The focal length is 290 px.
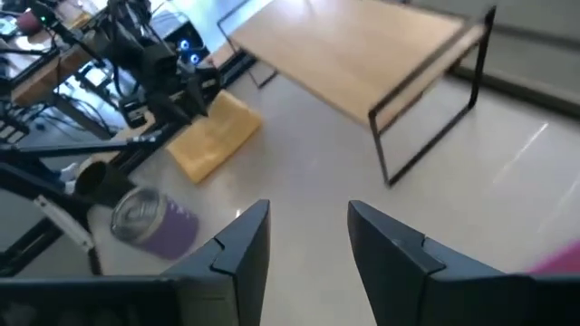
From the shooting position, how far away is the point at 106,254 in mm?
603

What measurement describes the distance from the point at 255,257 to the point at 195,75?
1.725 ft

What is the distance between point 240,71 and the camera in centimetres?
76.9

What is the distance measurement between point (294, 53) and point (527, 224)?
1.323ft

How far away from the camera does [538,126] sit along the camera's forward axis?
1.408 ft

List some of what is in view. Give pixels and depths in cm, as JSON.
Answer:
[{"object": "cup", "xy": [93, 177], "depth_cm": 56.7}, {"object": "tumbler", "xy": [149, 225], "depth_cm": 46.3}]

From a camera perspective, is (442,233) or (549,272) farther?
(442,233)

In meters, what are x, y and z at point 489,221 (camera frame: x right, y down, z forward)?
(0.265, 0.078, 0.387)

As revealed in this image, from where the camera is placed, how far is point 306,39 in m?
0.487

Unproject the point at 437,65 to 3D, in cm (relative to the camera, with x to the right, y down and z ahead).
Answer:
(18.2, -12.0, 36.2)

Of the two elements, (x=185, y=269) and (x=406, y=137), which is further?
(x=406, y=137)

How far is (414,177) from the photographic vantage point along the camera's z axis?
17.97 inches

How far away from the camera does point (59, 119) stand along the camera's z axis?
5.083 ft

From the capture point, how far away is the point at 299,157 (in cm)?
55.8

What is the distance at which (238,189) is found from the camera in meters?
0.568

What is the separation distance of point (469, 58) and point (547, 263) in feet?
1.142

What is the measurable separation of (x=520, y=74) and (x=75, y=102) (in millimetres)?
2312

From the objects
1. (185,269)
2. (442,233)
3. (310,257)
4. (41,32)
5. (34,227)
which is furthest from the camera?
(41,32)
